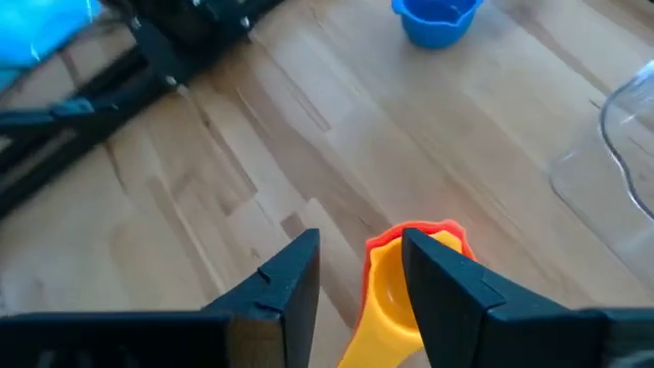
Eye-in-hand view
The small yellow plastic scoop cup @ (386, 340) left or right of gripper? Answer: Right
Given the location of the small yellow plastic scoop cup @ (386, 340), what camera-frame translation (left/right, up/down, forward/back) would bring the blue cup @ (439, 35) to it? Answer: 6.3cm to the left / 25.4cm down / 7.9cm back
